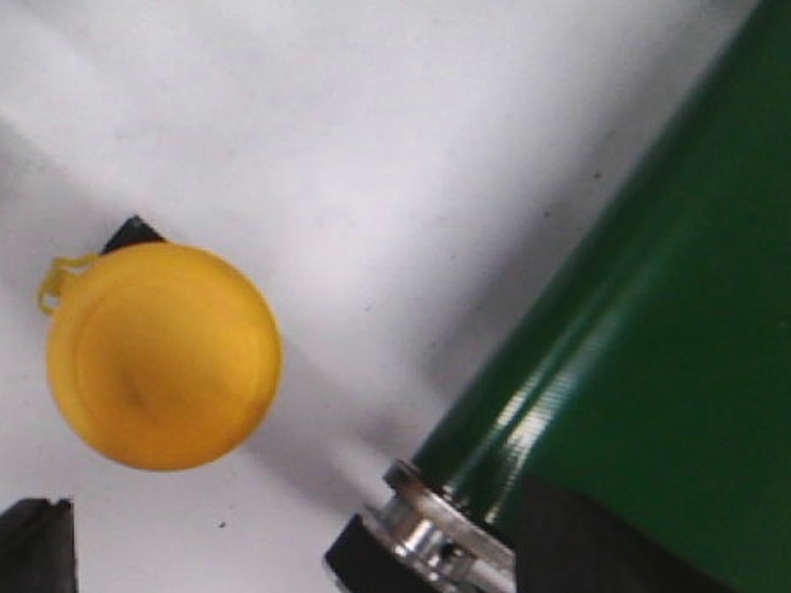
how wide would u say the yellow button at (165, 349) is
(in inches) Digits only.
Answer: 1.5
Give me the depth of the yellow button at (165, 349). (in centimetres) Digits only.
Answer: 13.6
